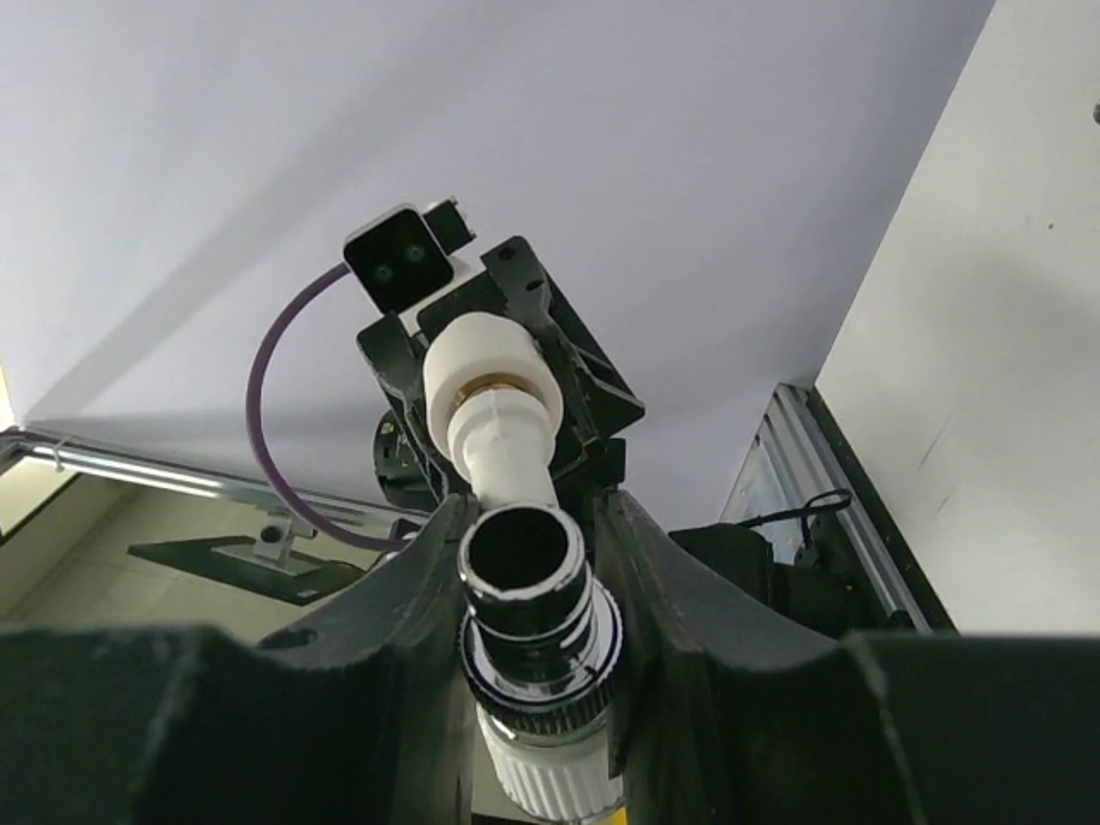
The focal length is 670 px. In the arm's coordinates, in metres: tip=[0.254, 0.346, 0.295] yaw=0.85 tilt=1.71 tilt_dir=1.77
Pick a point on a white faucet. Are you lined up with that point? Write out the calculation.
White faucet: pixel (511, 451)
Where the gripper would land if lowered vertically: right of the picture
Error right in the picture: about 0.013 m, ignoring height (the point only appears left of the landing spot because of the viewpoint)
Error up in the picture: about -0.015 m
Picture right, in the arm's axes = (cos(yaw), sin(yaw)) = (cos(0.85), sin(0.85)) = (0.660, 0.751)
Picture up, in the arm's axes = (-sin(yaw), cos(yaw)) = (-0.751, 0.660)
Move = error right * picture right + error up * picture up = 0.013 * (0.660, 0.751) + (-0.015) * (-0.751, 0.660) = (0.020, 0.000) m
Target = tip + move = (0.254, 0.346) + (0.020, 0.000) = (0.274, 0.346) m
Distance to move = sqrt(0.020^2 + 0.000^2) = 0.02000 m
Lined up (within 0.02 m)? 0.02000 >= 0.02, so no
